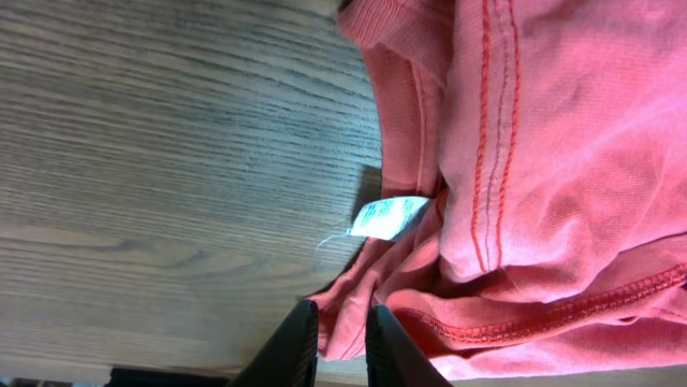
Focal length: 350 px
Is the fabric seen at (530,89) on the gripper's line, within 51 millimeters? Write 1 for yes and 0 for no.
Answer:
0
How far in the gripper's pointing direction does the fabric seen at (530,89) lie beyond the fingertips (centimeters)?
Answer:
2.2 centimeters
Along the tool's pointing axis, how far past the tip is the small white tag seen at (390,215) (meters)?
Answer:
0.063 meters
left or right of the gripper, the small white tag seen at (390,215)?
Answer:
Right
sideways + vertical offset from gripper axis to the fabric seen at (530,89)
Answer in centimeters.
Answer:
Right 4.9 centimeters; up 5.7 centimeters
